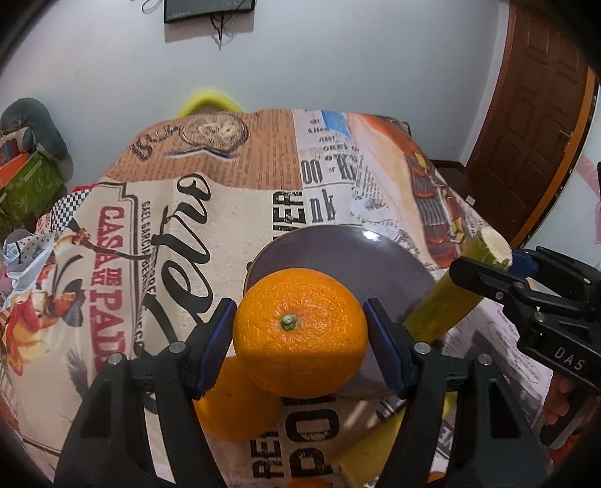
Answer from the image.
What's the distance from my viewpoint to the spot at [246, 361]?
~8.6 cm

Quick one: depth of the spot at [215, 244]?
~24.4 cm

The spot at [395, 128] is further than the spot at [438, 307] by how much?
~30.7 cm

